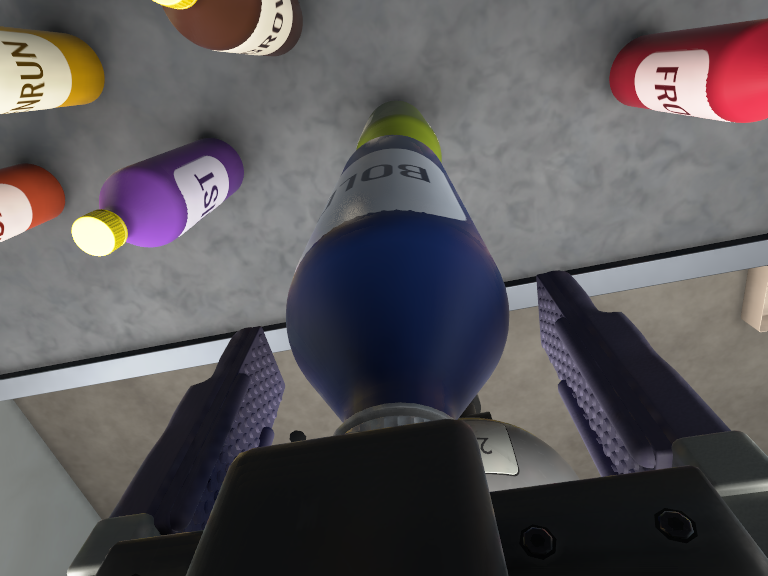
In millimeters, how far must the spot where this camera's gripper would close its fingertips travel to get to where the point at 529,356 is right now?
1598

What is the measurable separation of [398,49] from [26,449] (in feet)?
7.032

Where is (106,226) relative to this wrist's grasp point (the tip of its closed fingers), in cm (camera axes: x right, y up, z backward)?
(-21.1, 6.2, -17.0)

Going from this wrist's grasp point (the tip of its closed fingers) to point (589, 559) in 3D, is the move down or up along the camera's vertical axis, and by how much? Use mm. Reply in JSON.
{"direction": "down", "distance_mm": 19}

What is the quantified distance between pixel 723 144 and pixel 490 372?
596 millimetres

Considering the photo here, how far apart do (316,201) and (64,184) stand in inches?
12.88

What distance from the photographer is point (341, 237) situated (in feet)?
0.424

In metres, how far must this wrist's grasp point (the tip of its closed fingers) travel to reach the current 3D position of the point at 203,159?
0.395

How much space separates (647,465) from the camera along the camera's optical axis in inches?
3.20

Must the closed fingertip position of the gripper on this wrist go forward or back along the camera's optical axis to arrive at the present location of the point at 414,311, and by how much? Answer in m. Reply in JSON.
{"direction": "back", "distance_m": 0.046}

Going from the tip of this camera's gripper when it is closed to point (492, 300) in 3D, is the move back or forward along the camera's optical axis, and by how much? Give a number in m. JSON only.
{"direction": "back", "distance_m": 0.029}

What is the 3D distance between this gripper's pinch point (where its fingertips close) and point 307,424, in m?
1.764

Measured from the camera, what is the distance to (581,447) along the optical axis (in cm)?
184.2

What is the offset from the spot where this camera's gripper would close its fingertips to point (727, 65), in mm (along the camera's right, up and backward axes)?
(253, 184, -177)

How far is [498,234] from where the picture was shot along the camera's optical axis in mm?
599

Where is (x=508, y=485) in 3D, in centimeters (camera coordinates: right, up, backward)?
(14.7, -23.2, -52.2)

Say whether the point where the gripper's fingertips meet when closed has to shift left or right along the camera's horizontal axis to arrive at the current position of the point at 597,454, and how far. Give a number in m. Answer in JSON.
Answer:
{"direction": "right", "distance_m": 0.046}

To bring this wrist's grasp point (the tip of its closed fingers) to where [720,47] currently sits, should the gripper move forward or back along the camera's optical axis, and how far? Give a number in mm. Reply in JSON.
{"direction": "forward", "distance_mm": 185}

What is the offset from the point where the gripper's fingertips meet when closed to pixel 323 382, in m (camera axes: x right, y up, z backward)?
(-0.022, -0.009, 0.039)

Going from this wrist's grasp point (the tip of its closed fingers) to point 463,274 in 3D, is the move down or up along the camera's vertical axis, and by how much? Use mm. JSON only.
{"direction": "up", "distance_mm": 20}
